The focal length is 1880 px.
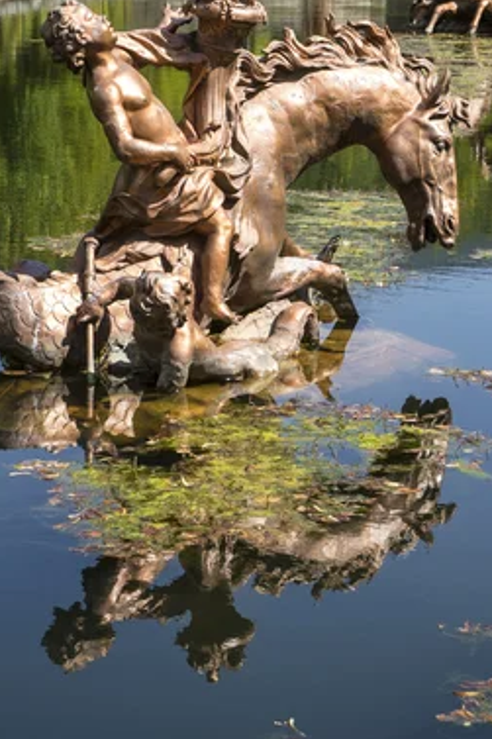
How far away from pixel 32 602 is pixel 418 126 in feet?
13.7

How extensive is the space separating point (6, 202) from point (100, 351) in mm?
5592

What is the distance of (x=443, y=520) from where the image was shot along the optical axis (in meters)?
8.43

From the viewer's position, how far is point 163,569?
7697mm

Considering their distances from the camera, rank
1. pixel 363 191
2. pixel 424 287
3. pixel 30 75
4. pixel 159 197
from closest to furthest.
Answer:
pixel 159 197 → pixel 424 287 → pixel 363 191 → pixel 30 75

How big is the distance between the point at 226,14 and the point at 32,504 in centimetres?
293

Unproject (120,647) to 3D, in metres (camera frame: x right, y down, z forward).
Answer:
(-0.48, 1.05, 7.11)

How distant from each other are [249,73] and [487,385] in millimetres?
2156

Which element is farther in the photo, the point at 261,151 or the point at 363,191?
the point at 363,191

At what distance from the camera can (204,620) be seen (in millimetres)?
7351

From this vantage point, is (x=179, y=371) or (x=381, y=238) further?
(x=381, y=238)

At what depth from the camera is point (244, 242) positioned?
1018cm

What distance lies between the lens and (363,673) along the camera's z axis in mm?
6895

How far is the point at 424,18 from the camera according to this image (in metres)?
30.6

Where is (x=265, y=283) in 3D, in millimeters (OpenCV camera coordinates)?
(110, -483, 10509)

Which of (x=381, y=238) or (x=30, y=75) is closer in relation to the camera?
(x=381, y=238)

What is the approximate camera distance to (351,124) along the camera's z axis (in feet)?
34.0

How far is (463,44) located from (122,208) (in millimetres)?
19812

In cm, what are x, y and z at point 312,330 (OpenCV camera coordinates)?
(38, -23, 1077)

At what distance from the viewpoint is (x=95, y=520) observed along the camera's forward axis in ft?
26.8

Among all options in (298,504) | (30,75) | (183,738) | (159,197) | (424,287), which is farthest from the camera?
(30,75)

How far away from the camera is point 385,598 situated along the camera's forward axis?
299 inches

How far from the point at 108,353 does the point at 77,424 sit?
0.70 m
